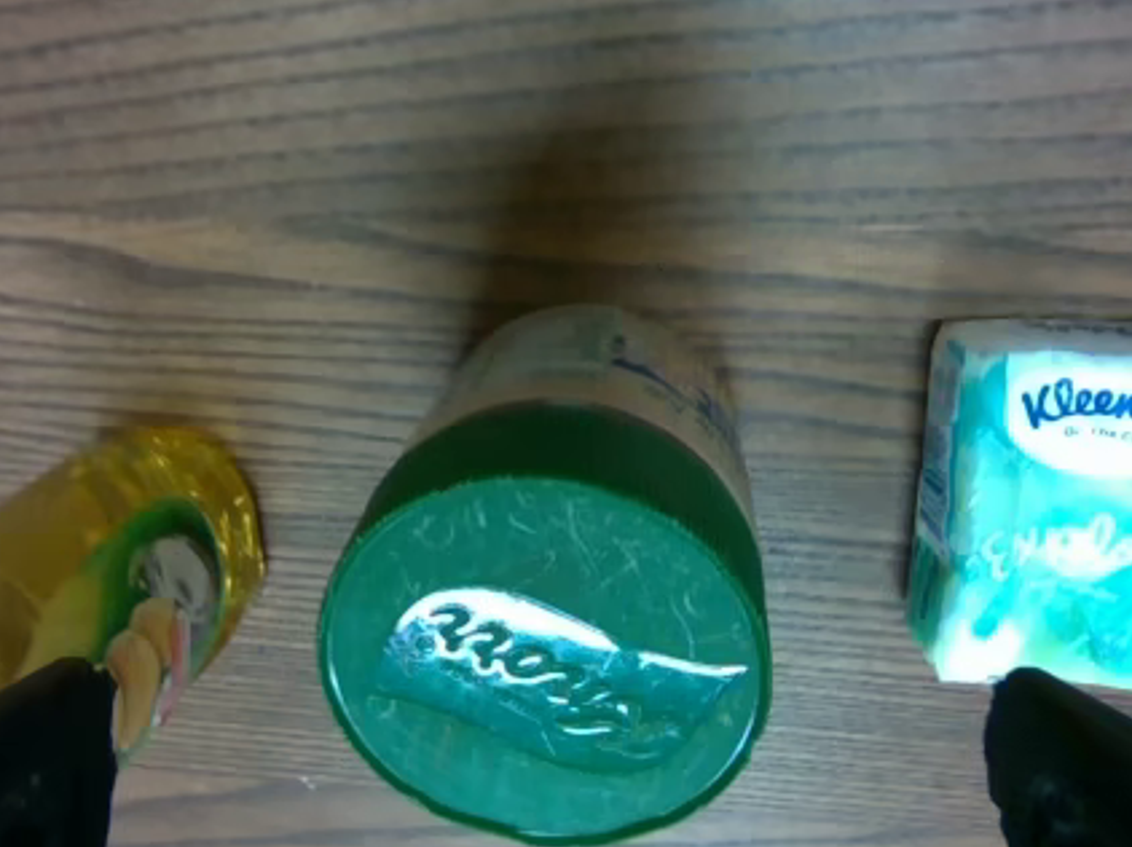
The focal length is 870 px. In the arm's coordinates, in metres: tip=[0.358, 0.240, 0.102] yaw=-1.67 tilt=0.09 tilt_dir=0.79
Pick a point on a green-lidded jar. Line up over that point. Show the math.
Green-lidded jar: at (545, 636)
Spot straight below the gripper: (579, 619)
Gap right in the image ≈ -0.004 m
Gap up in the image ≈ -0.002 m
Image right, in the arm's axes = (cos(yaw), sin(yaw)) = (cos(-1.67), sin(-1.67)) = (-0.099, -0.995)
Image up, in the arm's axes = (-sin(yaw), cos(yaw)) = (0.995, -0.099)
Move = gap right · image right + gap up · image up = -0.004 · (-0.099, -0.995) + (-0.002) · (0.995, -0.099) = (-0.002, 0.004) m
Goal = tip + move = (0.358, 0.240) + (-0.002, 0.004) = (0.356, 0.244) m
Distance to move = √((-0.002)² + 0.004²) = 0.004 m
Lined up before moving (within 0.02 m)? 0.004 < 0.02, so yes
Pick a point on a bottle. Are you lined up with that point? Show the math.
Bottle: at (105, 572)
Spot straight below the gripper: (579, 619)
Gap right in the image ≈ -0.094 m
Gap up in the image ≈ -0.026 m, ignoring height (the point only appears above the landing spot because of the viewpoint)
Image right, in the arm's axes = (cos(yaw), sin(yaw)) = (cos(-1.67), sin(-1.67)) = (-0.099, -0.995)
Image up, in the arm's axes = (-sin(yaw), cos(yaw)) = (0.995, -0.099)
Move = gap right · image right + gap up · image up = -0.094 · (-0.099, -0.995) + (-0.026) · (0.995, -0.099) = (-0.017, 0.096) m
Goal = tip + move = (0.358, 0.240) + (-0.017, 0.096) = (0.341, 0.336) m
Distance to move = √((-0.017)² + 0.096²) = 0.097 m
Lined up (within 0.02 m)? 0.097 ≥ 0.02, so no
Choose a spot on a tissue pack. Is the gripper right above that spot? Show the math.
Tissue pack: at (1082, 408)
Spot straight below the gripper: (579, 619)
Gap right in the image ≈ 0.090 m
Gap up in the image ≈ 0.007 m
Image right, in the arm's axes = (cos(yaw), sin(yaw)) = (cos(-1.67), sin(-1.67)) = (-0.099, -0.995)
Image up, in the arm's axes = (-sin(yaw), cos(yaw)) = (0.995, -0.099)
Move = gap right · image right + gap up · image up = 0.090 · (-0.099, -0.995) + 0.007 · (0.995, -0.099) = (-0.002, -0.090) m
Goal = tip + move = (0.358, 0.240) + (-0.002, -0.090) = (0.356, 0.150) m
Distance to move = √((-0.002)² + (-0.090)²) = 0.090 m
Lined up (within 0.02 m)? 0.090 ≥ 0.02, so no
